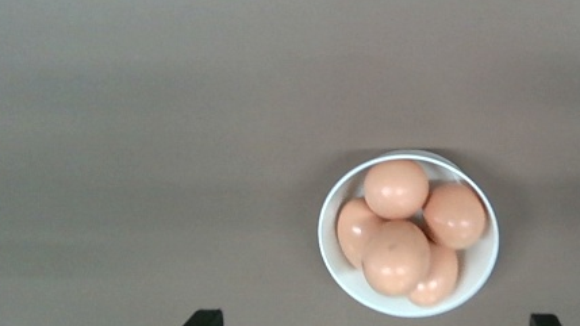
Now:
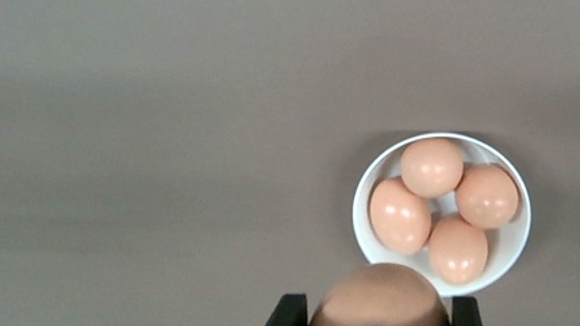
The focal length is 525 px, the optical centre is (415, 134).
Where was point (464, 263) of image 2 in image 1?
[432, 283]
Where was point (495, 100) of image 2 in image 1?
[462, 116]
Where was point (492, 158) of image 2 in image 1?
[459, 177]
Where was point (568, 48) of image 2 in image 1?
[535, 60]
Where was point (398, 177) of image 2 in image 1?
[363, 199]
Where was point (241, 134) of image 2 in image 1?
[208, 155]
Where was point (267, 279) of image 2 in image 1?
[242, 297]
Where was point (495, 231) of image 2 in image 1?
[462, 251]
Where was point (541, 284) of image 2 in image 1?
[518, 299]
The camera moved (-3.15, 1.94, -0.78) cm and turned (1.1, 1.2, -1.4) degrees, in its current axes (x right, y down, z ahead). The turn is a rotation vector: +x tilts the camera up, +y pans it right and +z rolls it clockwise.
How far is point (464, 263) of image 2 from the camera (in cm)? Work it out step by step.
Match in image 1: (432, 283)
Lens distortion: small
With the camera's turn undone = (432, 283) rotated by (-1.1, -1.2, 1.4) degrees = (417, 294)
Disparity in x = 417 - 464 = -47 px
Pixels from centre = 417 - 415 = 2 px
Depth = (focal length * move right - pixels from centre * move ahead) / disparity = (525 * (-3.15) - 2 * (-0.78)) / (-47) = (-1653.75 - (-1.56)) / (-47) = -1652.19 / (-47) = 35.2 cm
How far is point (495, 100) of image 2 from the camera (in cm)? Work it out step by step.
Match in image 1: (462, 116)
Lens distortion: small
With the camera's turn undone = (462, 116) rotated by (-1.1, -1.2, 1.4) degrees = (451, 127)
Disparity in x = 451 - 495 = -44 px
Pixels from centre = 451 - 415 = 36 px
Depth = (focal length * move right - pixels from centre * move ahead) / disparity = (525 * (-3.15) - 36 * (-0.78)) / (-44) = (-1653.75 - (-28.08)) / (-44) = -1625.67 / (-44) = 36.9 cm
